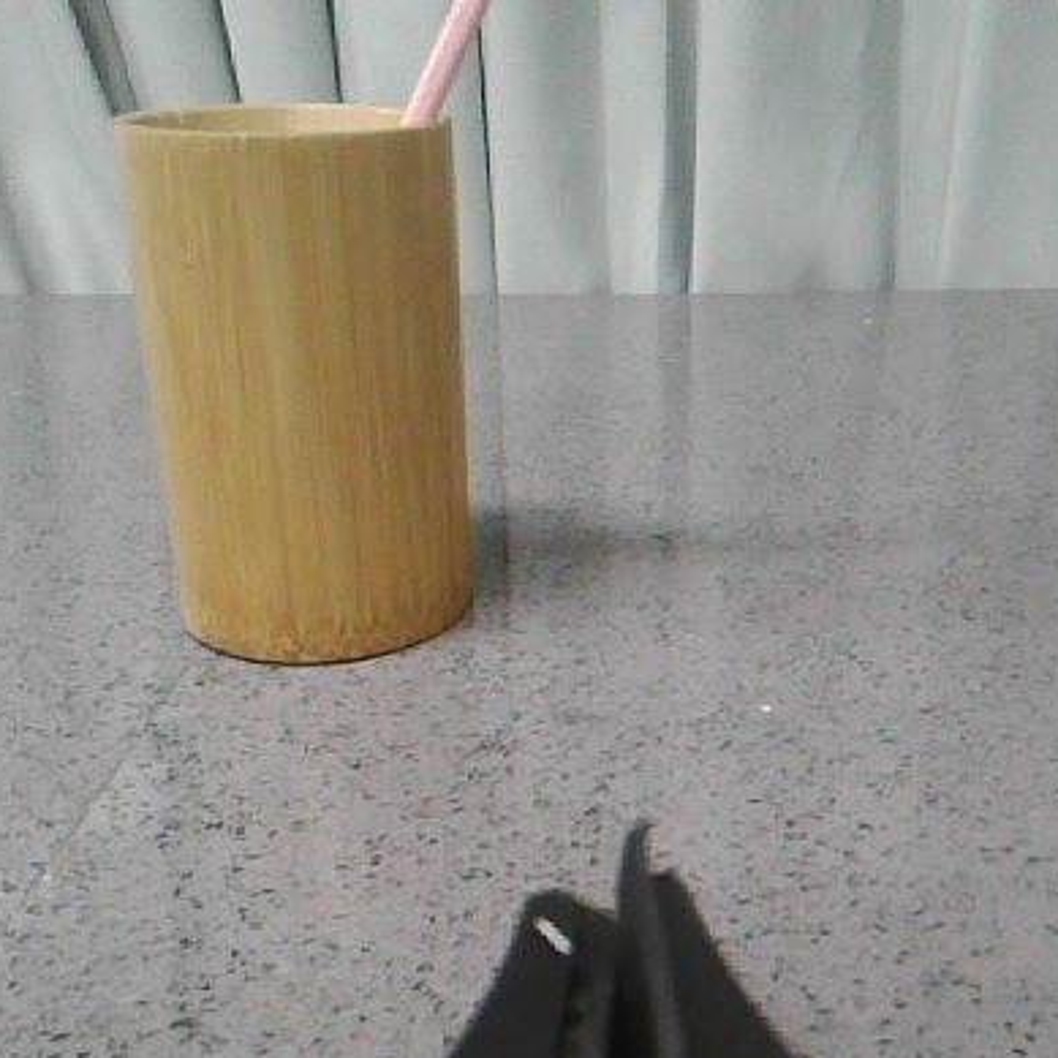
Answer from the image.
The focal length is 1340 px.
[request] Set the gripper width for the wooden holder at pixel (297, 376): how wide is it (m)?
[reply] 0.076 m
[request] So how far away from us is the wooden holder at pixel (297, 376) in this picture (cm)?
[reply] 31.4 cm
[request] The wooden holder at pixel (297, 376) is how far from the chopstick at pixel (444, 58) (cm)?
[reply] 8.1 cm
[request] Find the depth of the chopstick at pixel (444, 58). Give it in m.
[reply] 0.312 m
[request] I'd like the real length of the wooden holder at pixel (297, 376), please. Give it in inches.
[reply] 5.8 in
